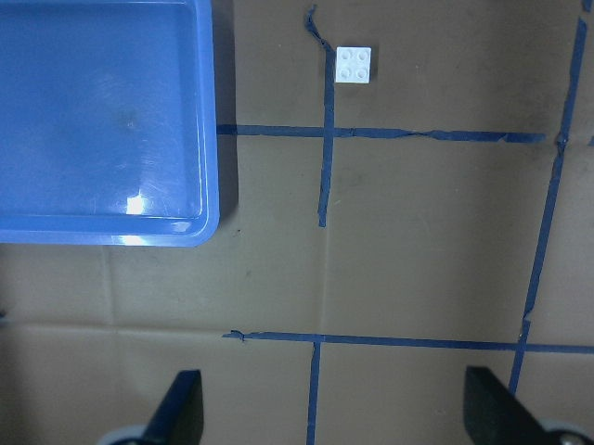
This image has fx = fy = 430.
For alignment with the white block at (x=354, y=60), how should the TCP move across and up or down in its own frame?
Shift 3.9 cm right and 18.2 cm up.
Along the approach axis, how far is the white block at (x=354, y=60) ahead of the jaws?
About 26.9 cm, forward only.
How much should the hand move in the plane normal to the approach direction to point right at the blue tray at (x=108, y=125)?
Correction is 21.3 cm left and 12.6 cm up.
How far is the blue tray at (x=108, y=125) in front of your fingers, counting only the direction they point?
About 30.8 cm along the axis.
